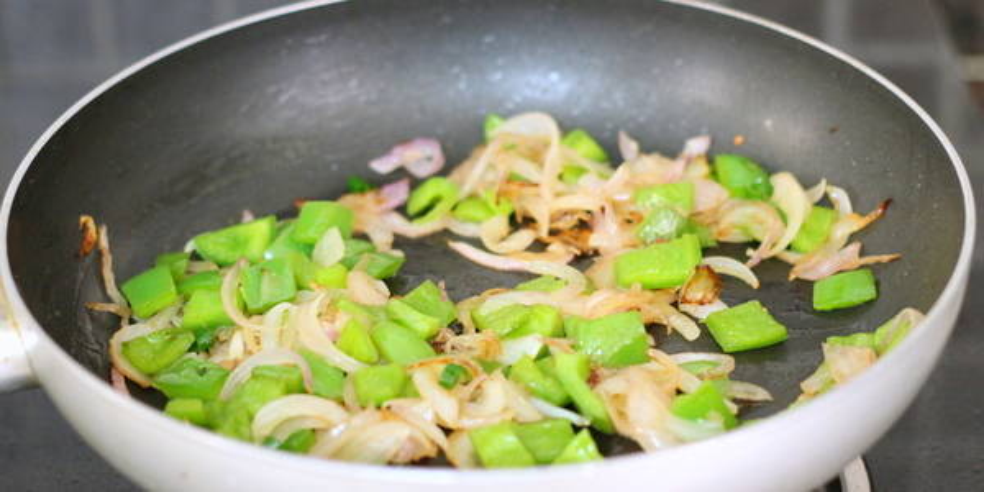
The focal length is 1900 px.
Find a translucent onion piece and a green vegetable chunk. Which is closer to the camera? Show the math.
Translucent onion piece: at (296, 410), depth ~ 49.3 cm
Green vegetable chunk: at (660, 264), depth ~ 55.8 cm
Compare the depths: 49.3 < 55.8
Closer to the camera: translucent onion piece
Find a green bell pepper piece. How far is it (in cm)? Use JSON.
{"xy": [745, 327], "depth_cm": 53.8}
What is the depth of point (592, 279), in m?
0.566
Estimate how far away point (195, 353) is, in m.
0.539
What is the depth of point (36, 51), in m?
0.728
